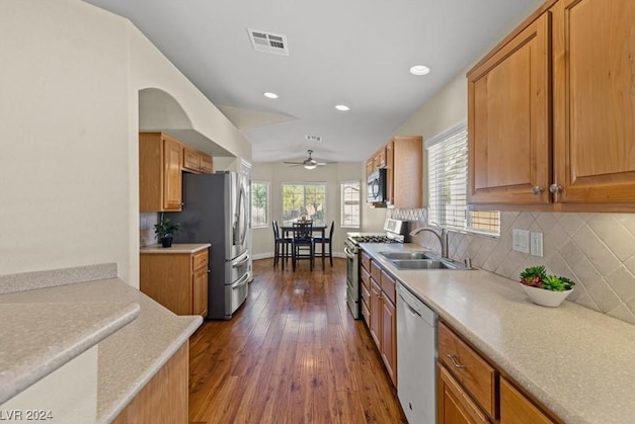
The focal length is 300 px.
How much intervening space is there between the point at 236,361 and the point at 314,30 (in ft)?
9.04

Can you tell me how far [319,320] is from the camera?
358cm

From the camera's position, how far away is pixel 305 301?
4.35m

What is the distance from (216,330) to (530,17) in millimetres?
3540

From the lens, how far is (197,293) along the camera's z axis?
3272 millimetres

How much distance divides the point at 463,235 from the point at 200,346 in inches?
102

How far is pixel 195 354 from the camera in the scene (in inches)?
108

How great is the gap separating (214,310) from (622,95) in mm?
3766

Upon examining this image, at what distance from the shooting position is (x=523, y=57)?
1203 mm

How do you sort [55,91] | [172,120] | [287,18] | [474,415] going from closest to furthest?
[474,415], [55,91], [287,18], [172,120]

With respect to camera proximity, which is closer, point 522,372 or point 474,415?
point 522,372

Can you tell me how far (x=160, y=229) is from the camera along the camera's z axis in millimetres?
3332

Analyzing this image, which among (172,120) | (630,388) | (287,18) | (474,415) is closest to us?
(630,388)

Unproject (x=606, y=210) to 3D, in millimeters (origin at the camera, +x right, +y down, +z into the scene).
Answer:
(844, -3, 879)

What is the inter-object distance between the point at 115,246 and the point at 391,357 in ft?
6.41

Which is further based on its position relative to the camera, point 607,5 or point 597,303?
point 597,303

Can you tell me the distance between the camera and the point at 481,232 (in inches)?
83.7

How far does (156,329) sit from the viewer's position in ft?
3.70

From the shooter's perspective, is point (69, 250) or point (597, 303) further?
point (69, 250)

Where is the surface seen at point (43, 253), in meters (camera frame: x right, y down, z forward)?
(-1.40, 0.21, 1.55)

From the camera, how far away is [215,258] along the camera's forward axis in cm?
363

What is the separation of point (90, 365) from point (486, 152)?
1.63 m

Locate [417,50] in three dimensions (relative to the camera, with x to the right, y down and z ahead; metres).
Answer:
(0.75, -1.21, 2.25)
